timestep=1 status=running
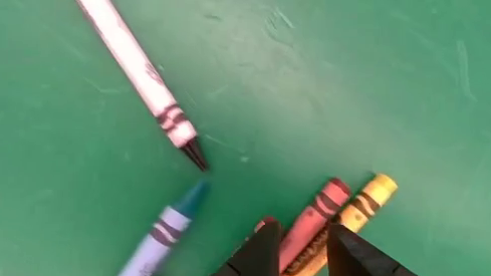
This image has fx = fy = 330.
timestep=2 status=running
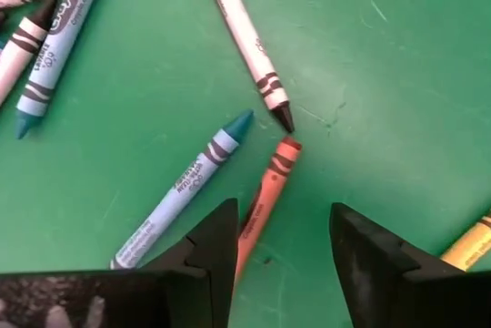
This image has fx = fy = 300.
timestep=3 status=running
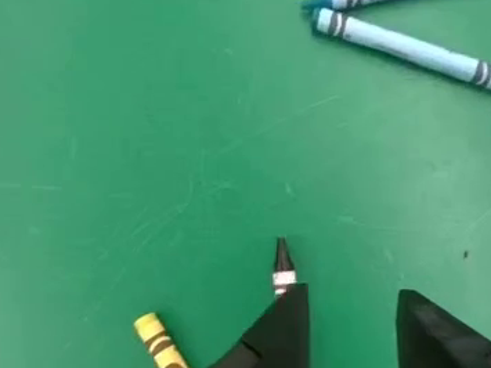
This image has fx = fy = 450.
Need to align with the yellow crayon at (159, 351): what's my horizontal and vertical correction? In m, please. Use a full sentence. For the TCP to aim directly at the yellow crayon at (159, 351), the required in-plane correction is 0.068 m left and 0.045 m down.
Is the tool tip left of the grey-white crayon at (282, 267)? No.
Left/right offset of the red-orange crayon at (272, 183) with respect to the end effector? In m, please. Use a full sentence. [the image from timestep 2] The TCP must translate sideways to align with the red-orange crayon at (272, 183), by 0.005 m left.
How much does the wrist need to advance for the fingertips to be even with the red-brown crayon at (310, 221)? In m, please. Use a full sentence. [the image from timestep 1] The approach depth from the fingertips to the red-brown crayon at (310, 221) is about 0.012 m.
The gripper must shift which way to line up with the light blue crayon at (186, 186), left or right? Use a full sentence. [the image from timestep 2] Measured against the claw, the light blue crayon at (186, 186) lies left.
